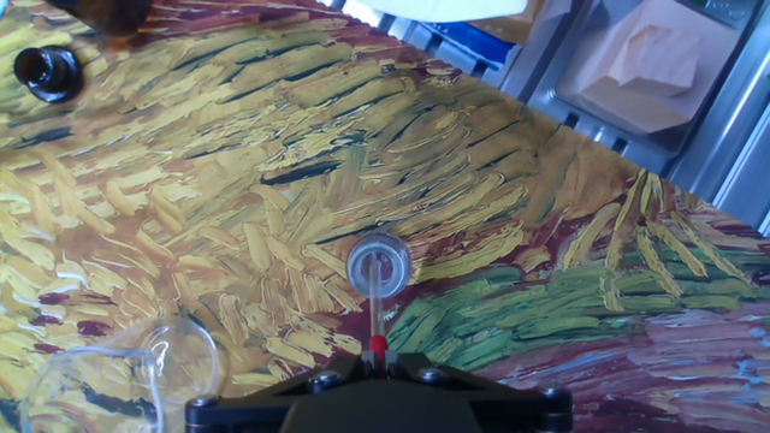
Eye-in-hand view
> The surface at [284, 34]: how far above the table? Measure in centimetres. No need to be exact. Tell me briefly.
Its height is 0 centimetres.
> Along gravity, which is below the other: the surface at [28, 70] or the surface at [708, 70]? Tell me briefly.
The surface at [28, 70] is lower.
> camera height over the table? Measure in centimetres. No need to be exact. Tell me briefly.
It's 42 centimetres up.
